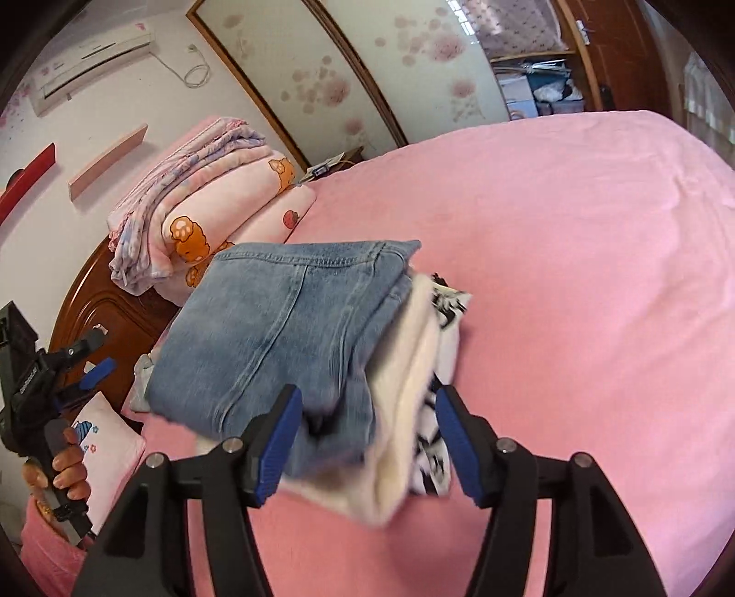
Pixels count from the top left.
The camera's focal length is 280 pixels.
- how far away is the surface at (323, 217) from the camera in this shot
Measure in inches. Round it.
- Estimated at 28 inches.
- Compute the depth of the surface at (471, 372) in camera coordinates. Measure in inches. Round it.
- Looks like 11 inches.
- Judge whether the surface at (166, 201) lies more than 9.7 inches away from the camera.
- yep
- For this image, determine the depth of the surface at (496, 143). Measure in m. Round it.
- It's roughly 0.57 meters from the lens.
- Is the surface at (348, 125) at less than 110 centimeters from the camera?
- nope
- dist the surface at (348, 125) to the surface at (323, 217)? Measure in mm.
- approx 1241 millimeters
